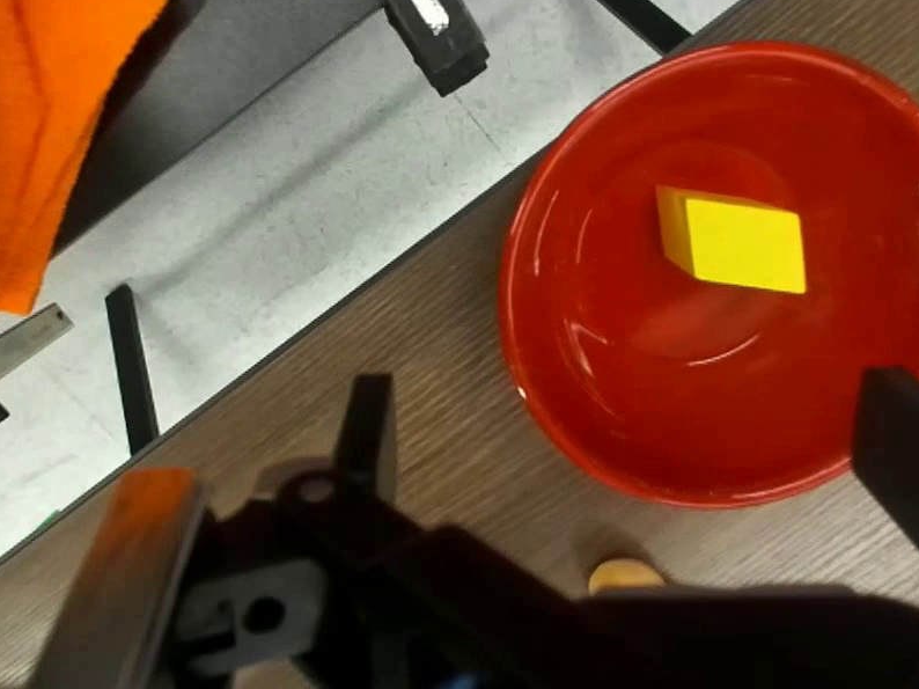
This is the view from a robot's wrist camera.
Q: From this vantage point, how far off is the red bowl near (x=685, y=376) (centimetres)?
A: ~36 cm
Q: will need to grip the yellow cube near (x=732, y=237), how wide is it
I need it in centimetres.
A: ~3 cm
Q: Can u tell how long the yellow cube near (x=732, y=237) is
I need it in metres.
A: ~0.05 m
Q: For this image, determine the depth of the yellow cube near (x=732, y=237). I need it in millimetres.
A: ~314 mm
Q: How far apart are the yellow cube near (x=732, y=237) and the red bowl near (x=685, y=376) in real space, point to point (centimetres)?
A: ~7 cm
